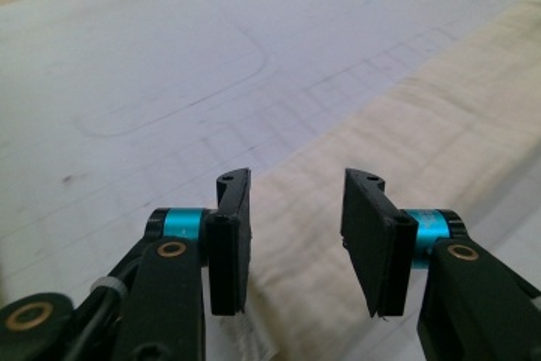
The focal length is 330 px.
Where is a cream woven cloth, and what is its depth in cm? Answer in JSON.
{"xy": [442, 136], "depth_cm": 20.1}
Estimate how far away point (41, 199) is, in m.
0.178
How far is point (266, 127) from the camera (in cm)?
20.7
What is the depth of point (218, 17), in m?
0.284
